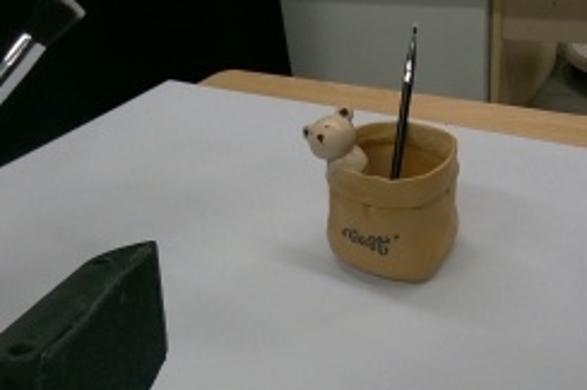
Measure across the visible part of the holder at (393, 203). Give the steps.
True size ~ 9.9 cm
Edges: (393, 123), (393, 278)
Size in the image = 278 - 123 = 155 px
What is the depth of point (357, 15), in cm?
161.8
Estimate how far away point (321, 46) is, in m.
1.751
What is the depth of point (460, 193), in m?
0.394
